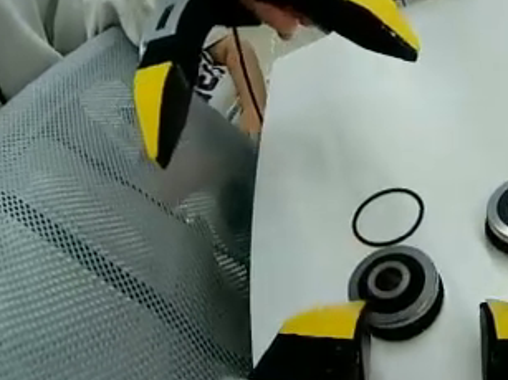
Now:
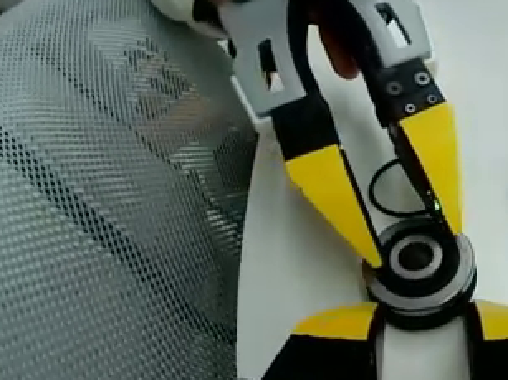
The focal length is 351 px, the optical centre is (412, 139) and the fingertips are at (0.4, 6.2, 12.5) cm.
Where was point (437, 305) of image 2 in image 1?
[408, 317]
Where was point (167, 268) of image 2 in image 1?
[189, 310]
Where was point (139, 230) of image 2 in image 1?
[160, 280]
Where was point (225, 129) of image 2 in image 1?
[224, 175]
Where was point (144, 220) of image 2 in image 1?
[163, 270]
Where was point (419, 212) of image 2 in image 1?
[394, 240]
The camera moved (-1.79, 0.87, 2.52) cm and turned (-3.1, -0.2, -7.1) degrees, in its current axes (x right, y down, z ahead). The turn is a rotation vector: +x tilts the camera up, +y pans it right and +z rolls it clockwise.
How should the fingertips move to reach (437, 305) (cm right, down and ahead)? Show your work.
Match in image 1: (408, 317)
Lens distortion: too large to triangulate
Depth ≈ 10.9 cm
Right of the camera ≈ 0.9 cm
Down from the camera ≈ 5.6 cm
Offset = (right, down, depth) - fingertips = (0.9, 5.6, 10.9) - (0.4, 6.2, 12.5) = (0.5, -0.6, -1.6) cm
Would closing now pinch that exact spot? yes
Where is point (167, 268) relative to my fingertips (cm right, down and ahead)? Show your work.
Match in image 1: (189, 310)
Lens distortion: too large to triangulate
Depth ≈ 14.2 cm
Right of the camera ≈ -12.8 cm
Down from the camera ≈ 6.7 cm
Offset = (right, down, depth) - fingertips = (-12.8, 6.7, 14.2) - (0.4, 6.2, 12.5) = (-13.2, 0.5, 1.7) cm
Would closing now pinch that exact spot? no
